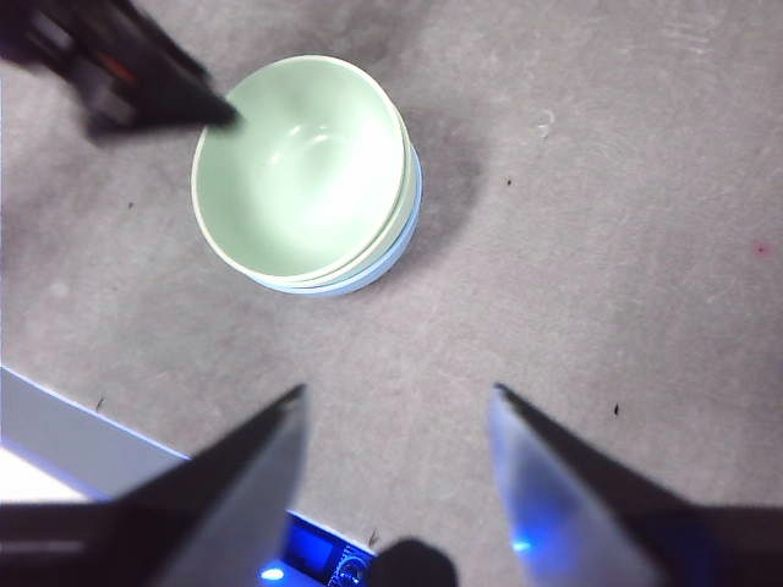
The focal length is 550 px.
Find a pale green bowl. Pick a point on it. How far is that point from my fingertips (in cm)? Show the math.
Where the fingertips would meet: pixel (400, 398), depth ≈ 13.4 cm
Pale green bowl: pixel (297, 184), depth ≈ 38.7 cm
Forward = object depth - fingertip depth = 38.7 - 13.4 = 25.3 cm
Right of the fingertips ≈ -7.2 cm
Down from the fingertips ≈ -10.2 cm
Straight-line distance = √(forward² + right² + down²) = √(25.3² + (-7.2)² + (-10.2)²) = 28.2 cm
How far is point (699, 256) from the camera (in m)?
0.342
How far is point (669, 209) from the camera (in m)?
0.355
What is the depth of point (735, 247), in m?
0.340
